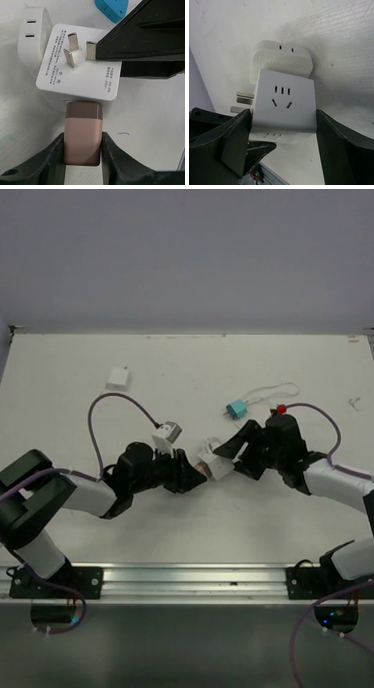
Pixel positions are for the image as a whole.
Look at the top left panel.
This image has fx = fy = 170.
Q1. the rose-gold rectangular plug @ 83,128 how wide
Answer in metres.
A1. 0.026 m

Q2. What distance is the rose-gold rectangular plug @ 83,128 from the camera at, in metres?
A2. 0.121 m

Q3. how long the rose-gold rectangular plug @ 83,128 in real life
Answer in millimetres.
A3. 44 mm

